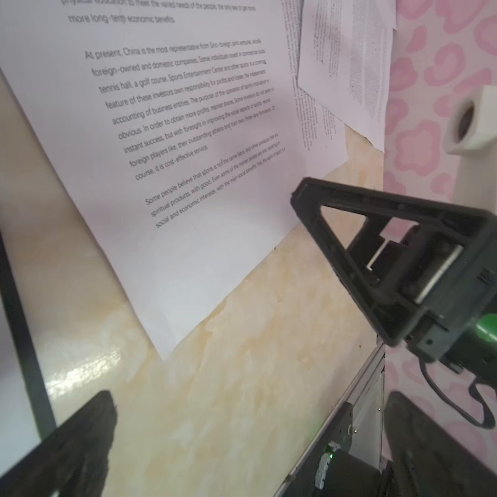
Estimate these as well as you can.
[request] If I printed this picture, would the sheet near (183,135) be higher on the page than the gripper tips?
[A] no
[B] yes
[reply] [B]
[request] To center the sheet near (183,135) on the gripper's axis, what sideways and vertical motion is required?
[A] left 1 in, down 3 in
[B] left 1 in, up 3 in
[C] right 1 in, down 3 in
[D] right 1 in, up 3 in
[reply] [B]
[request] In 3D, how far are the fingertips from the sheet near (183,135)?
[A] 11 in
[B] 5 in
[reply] [B]
